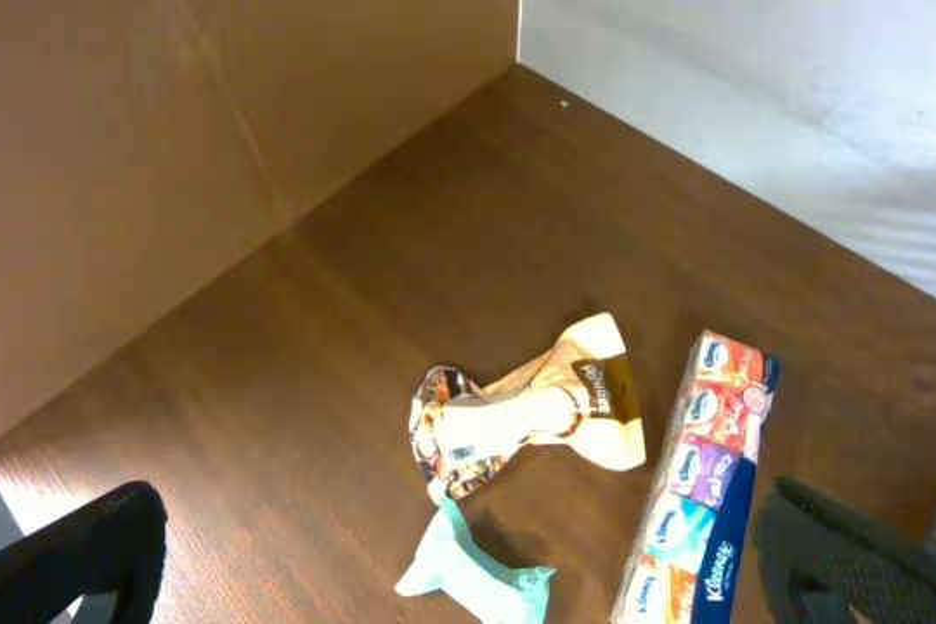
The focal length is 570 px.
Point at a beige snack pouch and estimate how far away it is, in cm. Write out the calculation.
Position in the image: (562, 401)
Edges: (410, 429), (633, 387)
Span in pixels = sqrt((633 - 410)^2 + (429 - 387)^2) = 227 px
Physical span ≈ 21.5 cm
Distance from the camera = focal length * physical span / span in pixels = 570 * 21.5 / 227 = 54.0 cm
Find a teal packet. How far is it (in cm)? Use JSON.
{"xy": [501, 591], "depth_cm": 43.1}
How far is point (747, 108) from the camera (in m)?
0.620
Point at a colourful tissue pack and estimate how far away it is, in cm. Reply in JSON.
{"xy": [685, 557], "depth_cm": 43.2}
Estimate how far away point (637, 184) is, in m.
0.701
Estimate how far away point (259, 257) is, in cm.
66.3
